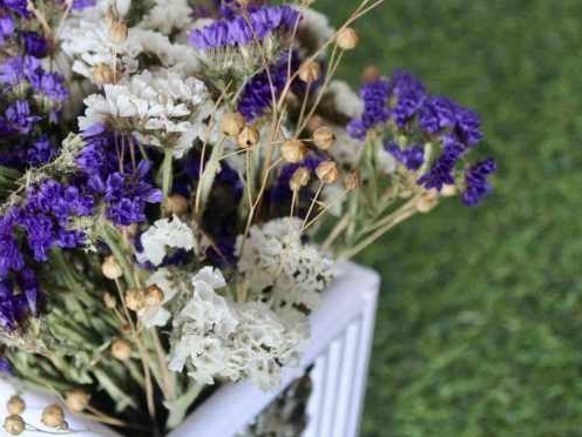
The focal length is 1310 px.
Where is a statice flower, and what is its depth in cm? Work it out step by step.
Location: (153, 109)
Edge pixels: (86, 106), (210, 112)
Size in pixels = √((210 - 86)² + (112 - 106)²) = 124 px
Physical size ≈ 3.4 cm
Distance = focal length · physical size / size in pixels = 1310 · 3.4 / 124 = 35.9 cm
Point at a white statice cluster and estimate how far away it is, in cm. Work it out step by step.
Location: (232, 336)
Edge pixels: (174, 320), (300, 356)
Size in pixels = √((300 - 174)² + (356 - 320)²) = 131 px
Physical size ≈ 3.7 cm
Distance = focal length · physical size / size in pixels = 1310 · 3.7 / 131 = 37.0 cm
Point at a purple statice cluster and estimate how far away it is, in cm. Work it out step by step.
Location: (424, 129)
Edge pixels: (364, 85), (491, 187)
Size in pixels = √((491 - 364)² + (187 - 85)²) = 163 px
Physical size ≈ 4.9 cm
Distance = focal length · physical size / size in pixels = 1310 · 4.9 / 163 = 39.4 cm
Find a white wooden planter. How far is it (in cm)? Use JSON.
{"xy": [209, 422], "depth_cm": 41.0}
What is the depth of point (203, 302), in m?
0.36
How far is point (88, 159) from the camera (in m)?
0.35
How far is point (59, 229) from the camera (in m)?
0.36
